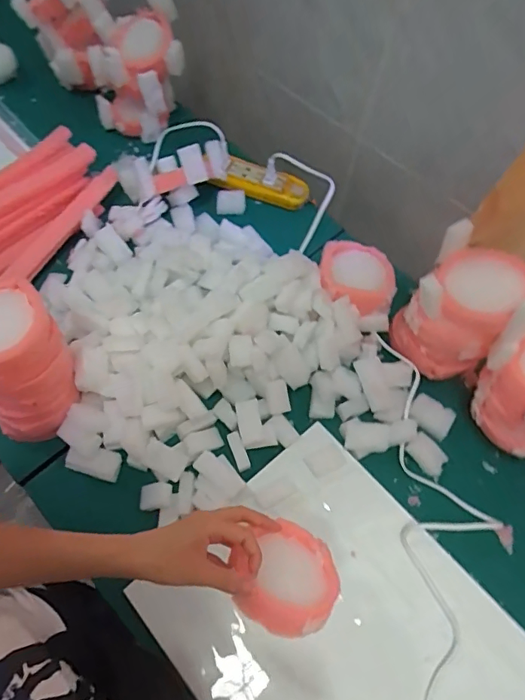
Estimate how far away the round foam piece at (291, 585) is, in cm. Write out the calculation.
Edge pixels: (285, 519), (285, 637)
Physical span ≈ 10.6 cm
Apparent span = 637 - 519 = 118 px
Focal length ≈ 500 px
Distance = focal length × physical span / apparent span = 500 × 10.6 / 118 = 44.9 cm
